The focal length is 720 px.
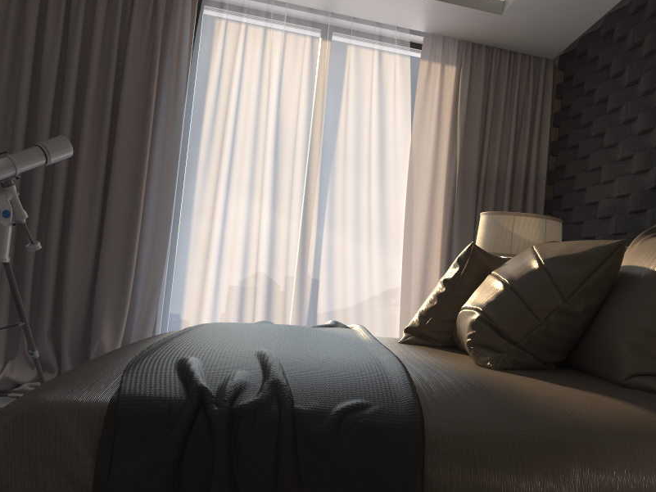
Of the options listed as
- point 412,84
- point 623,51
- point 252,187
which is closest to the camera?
point 623,51

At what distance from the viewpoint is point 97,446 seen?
130cm

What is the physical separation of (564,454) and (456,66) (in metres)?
3.90

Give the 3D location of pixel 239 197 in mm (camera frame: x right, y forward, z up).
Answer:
(-537, 4553, 297)

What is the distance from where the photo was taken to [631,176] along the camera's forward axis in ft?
11.5

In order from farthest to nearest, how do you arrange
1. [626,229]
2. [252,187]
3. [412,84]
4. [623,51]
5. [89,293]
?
[412,84], [252,187], [89,293], [623,51], [626,229]

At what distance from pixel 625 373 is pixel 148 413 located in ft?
3.78

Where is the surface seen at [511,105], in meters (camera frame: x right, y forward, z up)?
(1.28, 4.93, 0.98)

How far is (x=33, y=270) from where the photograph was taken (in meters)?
4.22

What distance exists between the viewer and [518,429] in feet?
4.54

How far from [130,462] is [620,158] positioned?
3.12 m

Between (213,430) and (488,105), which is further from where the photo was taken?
(488,105)

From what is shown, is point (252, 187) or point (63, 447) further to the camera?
point (252, 187)

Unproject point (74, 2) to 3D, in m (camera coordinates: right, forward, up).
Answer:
(-1.44, 4.37, 1.39)

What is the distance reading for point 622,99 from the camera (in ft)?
12.2

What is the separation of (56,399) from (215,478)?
335 millimetres

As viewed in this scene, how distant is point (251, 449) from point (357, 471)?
190 millimetres

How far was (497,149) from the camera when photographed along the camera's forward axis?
191 inches

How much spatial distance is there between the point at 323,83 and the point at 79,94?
1.43m

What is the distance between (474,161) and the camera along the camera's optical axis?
4.78 m

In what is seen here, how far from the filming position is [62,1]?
434 centimetres

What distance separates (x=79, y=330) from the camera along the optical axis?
4.23 m

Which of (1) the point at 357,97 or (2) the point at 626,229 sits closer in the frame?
(2) the point at 626,229
